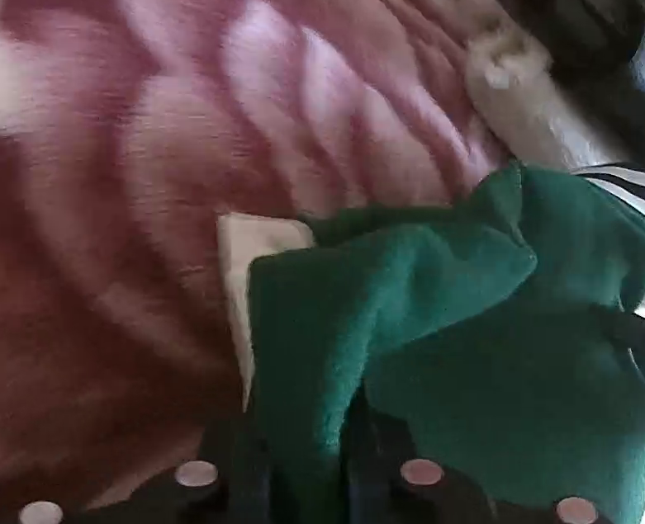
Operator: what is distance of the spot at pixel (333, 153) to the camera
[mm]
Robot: 208 mm
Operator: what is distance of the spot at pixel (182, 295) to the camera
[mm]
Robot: 155 mm
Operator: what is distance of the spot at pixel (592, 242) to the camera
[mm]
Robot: 190 mm
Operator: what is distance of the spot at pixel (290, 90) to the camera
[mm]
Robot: 201 mm
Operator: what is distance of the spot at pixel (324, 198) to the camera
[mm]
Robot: 200 mm
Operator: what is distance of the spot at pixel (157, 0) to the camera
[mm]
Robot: 171 mm
